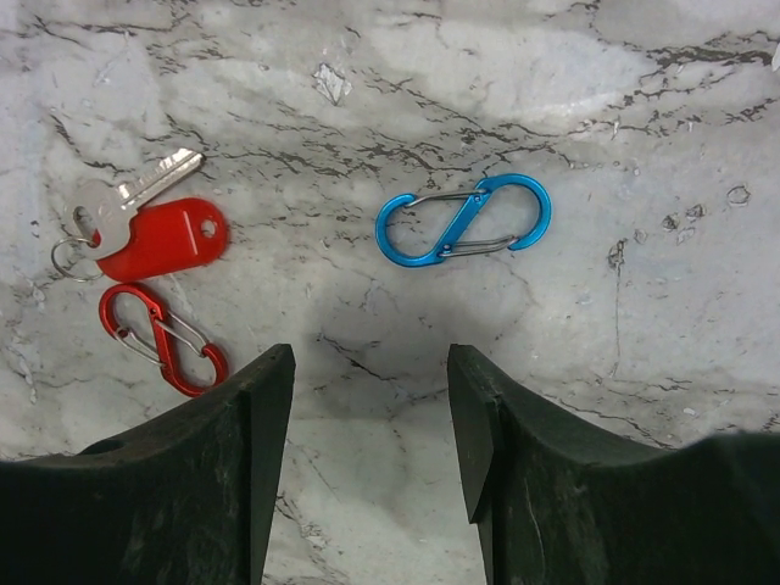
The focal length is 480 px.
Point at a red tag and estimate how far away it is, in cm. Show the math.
Pixel: (179, 234)
Edges: (153, 206), (168, 271)
Apparent size = √((168 − 153)² + (271 − 206)²) = 67 px
True size ≈ 2.2 cm
Depth = focal length × true size / apparent size = 480 × 2.2 / 67 = 15.8 cm
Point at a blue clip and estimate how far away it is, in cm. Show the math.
Pixel: (447, 246)
Edges: (375, 235), (551, 205)
Apparent size = √((551 − 375)² + (235 − 205)²) = 179 px
True size ≈ 5.2 cm
Depth = focal length × true size / apparent size = 480 × 5.2 / 179 = 13.9 cm
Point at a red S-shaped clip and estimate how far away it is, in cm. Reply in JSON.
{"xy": [163, 356], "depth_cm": 16.7}
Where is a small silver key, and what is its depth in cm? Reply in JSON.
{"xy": [112, 206], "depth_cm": 15.5}
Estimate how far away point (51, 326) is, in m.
0.17
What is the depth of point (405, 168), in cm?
14.4
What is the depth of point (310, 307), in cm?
16.0
